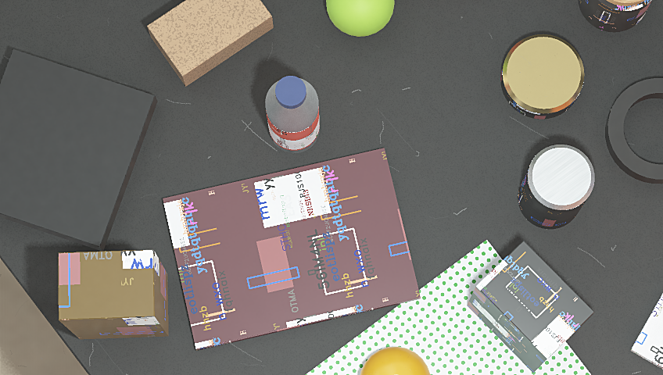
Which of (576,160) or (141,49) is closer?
(576,160)

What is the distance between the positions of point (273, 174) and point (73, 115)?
21.6 cm

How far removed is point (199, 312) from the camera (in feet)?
6.824

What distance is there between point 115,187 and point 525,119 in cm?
43.4

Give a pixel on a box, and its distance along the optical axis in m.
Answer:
(207, 33), 2.098 m

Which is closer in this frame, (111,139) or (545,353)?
(545,353)

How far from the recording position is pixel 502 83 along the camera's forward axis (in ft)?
6.946

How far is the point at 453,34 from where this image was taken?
7.039 feet

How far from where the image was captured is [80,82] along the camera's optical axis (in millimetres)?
2106

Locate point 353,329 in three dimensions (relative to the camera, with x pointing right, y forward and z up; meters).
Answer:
(0.022, 2.087, -0.146)

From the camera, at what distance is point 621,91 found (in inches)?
84.00

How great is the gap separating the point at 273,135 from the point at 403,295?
0.212 m

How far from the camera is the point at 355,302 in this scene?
2081 millimetres

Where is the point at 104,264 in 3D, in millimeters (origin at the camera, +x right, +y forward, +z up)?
(-217, 1936, -74)

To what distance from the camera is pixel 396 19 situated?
214.9cm

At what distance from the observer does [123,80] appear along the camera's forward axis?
2.138m

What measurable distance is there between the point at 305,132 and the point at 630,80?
360 millimetres
